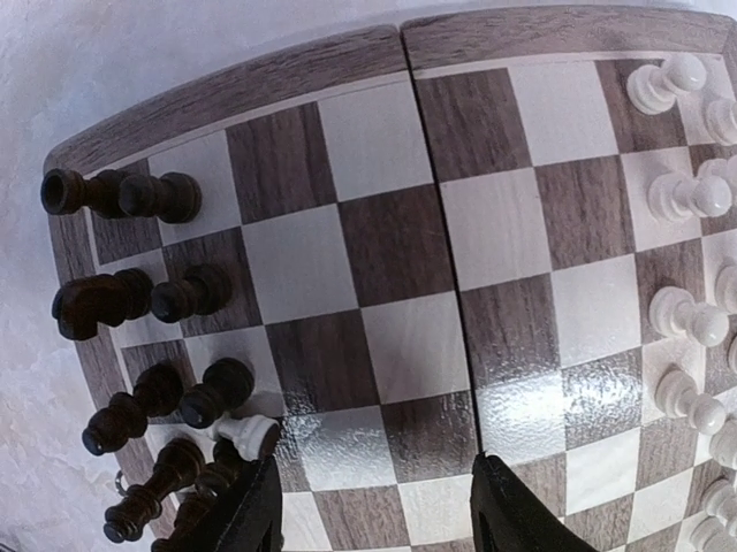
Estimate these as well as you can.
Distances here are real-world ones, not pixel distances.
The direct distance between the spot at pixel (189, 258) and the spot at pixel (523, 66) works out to 11.7 centimetres.
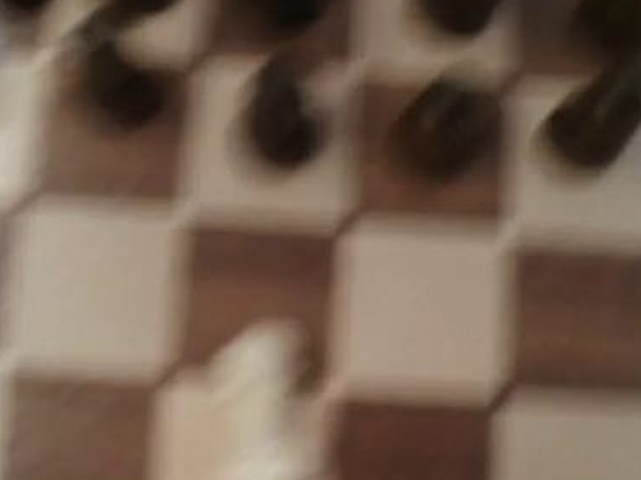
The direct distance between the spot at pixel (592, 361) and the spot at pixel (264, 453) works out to 6.3 centimetres.
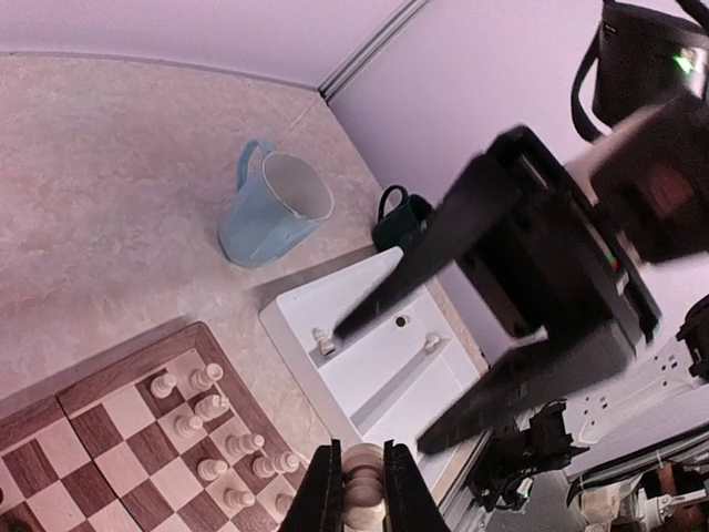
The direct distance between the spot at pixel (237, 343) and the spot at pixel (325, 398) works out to 9.9 centimetres.
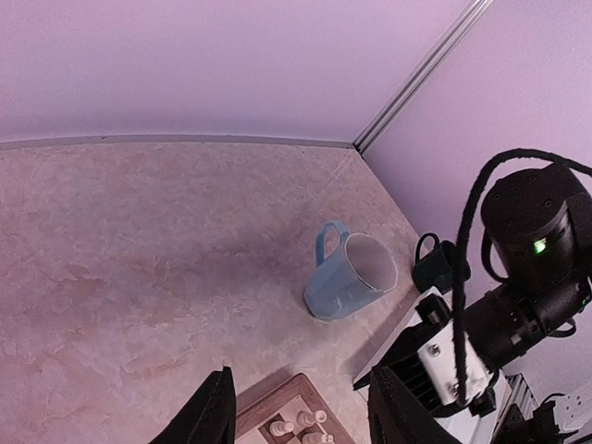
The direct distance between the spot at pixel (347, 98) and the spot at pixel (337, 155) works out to 13.5 centimetres.
